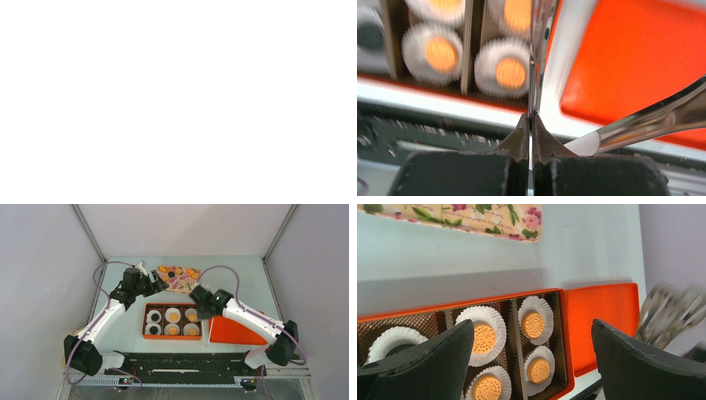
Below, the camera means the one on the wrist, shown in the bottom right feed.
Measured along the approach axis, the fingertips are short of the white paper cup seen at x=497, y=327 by 0.11 metres.
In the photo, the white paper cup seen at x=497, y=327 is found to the left of the gripper.
